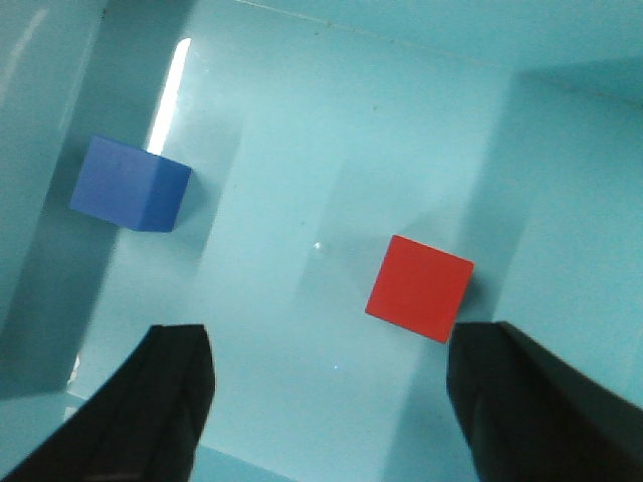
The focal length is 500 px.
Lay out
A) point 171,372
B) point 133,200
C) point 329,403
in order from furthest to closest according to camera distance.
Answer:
point 329,403, point 133,200, point 171,372

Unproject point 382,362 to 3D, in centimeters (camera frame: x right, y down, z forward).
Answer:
(3.0, 6.7, 24.4)

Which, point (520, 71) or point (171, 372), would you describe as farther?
point (520, 71)

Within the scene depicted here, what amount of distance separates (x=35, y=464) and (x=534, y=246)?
224mm

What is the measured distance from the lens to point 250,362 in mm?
250

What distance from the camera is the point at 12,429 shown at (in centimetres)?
22.5

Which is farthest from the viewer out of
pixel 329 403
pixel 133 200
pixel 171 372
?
pixel 329 403

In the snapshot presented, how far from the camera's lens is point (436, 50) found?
0.823 ft

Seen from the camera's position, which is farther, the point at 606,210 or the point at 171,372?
the point at 606,210

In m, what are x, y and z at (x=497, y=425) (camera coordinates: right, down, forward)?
(0.030, 0.034, 0.085)

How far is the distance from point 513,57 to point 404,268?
115 mm

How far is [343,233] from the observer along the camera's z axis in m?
0.250

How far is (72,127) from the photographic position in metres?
0.266

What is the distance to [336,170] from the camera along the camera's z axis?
252 mm

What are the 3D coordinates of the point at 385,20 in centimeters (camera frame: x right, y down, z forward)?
(3.1, -9.8, 23.9)

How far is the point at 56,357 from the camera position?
0.853ft

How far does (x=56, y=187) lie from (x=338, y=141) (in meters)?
0.151

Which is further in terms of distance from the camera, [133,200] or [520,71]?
[520,71]

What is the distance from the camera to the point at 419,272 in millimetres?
211

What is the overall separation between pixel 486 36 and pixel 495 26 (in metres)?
0.011

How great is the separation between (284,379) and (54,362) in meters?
0.121

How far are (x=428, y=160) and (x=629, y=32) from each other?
9.5cm

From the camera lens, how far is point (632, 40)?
0.195m
